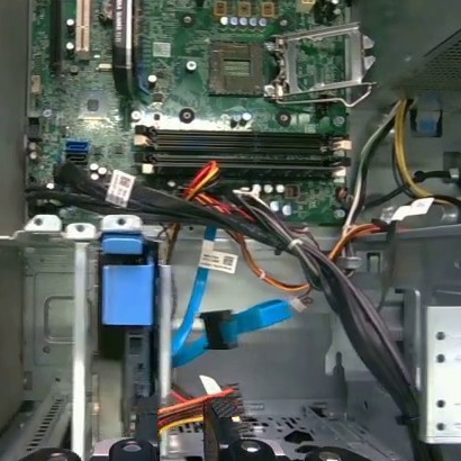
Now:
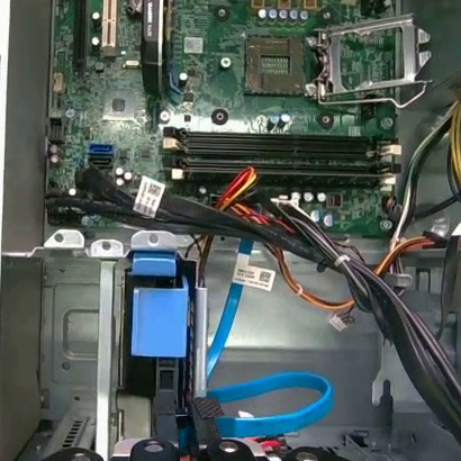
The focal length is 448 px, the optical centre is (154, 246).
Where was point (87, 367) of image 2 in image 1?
[65, 349]
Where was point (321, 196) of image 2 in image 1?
[279, 187]
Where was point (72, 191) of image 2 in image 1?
[50, 185]
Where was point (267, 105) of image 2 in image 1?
[230, 104]
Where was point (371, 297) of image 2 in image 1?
[321, 276]
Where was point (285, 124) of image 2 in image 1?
[246, 122]
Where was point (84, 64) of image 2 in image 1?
[60, 67]
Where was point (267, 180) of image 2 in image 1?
[230, 174]
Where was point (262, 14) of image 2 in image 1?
[224, 21]
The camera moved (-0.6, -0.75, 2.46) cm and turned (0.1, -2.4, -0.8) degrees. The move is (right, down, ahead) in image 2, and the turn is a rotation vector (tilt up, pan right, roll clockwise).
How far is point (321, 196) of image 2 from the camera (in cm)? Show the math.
In image 1: (279, 187)
Lens distortion: small
Without the rotation = (279, 187) rotated by (-0.1, 2.4, 0.8) degrees = (300, 189)
Disparity in x = 300 - 321 = -21 px
Pixels from centre = 300 - 154 = 146 px
Depth = (focal length * move right - pixels from centre * move ahead) / disparity = (448 * (-0.6) - 146 * 2.46) / (-21) = (-268.8 - 359.16) / (-21) = -627.96 / (-21) = 29.9 cm
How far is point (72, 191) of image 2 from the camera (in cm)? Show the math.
In image 1: (50, 185)
Lens distortion: small
Without the rotation = (50, 185) rotated by (-0.1, 2.4, 0.8) degrees = (70, 185)
Disparity in y = 185 - 191 = -6 px, too small to triangulate
Depth by eye: about 30.1 cm
